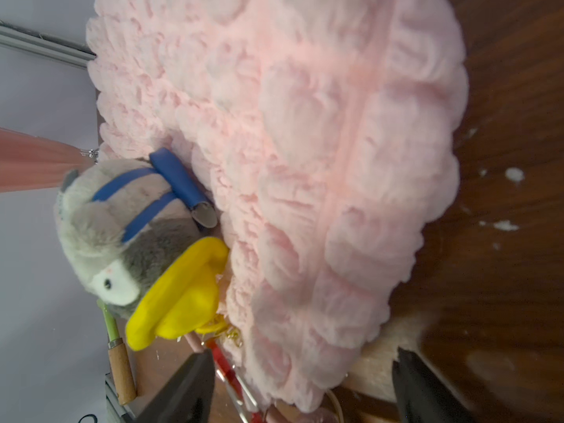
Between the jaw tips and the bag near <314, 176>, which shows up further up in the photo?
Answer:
The bag near <314, 176> is further up in the photo.
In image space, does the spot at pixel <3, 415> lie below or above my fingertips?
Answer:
In the photo, the spot at pixel <3, 415> is below the fingertips.
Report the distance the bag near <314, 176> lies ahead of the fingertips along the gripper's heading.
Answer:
I'd say 0.009 metres.
